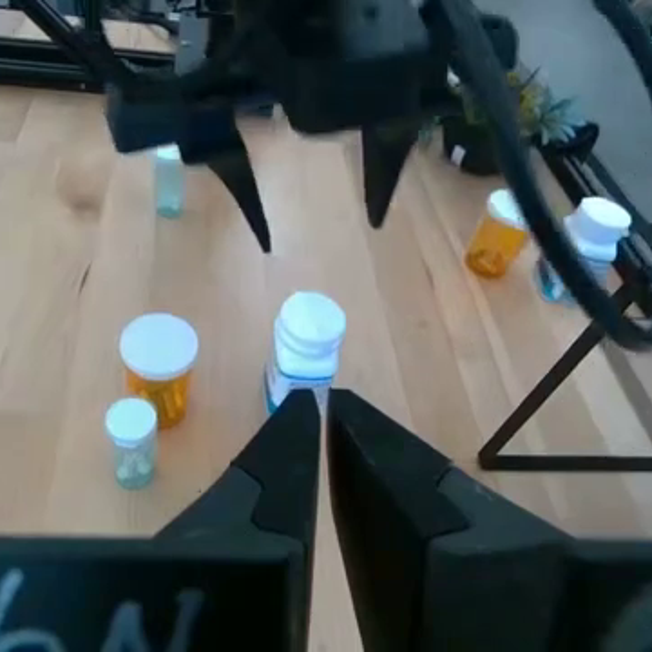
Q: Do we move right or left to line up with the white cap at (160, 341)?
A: left
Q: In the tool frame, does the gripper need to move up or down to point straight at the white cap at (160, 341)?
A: down
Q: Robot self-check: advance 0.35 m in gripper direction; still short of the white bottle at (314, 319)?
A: No.
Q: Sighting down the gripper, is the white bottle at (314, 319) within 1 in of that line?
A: No.
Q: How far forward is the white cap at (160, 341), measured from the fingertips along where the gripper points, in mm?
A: 222
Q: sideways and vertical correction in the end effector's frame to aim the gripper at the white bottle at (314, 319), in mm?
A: right by 21, down by 64
